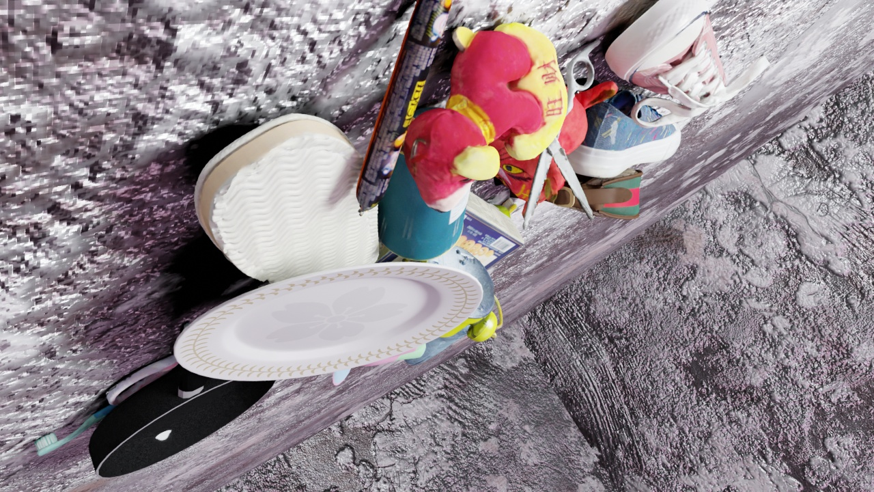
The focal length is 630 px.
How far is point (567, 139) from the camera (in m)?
0.496
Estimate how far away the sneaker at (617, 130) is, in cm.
70.2
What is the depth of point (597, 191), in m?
0.692
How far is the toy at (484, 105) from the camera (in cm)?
39.9
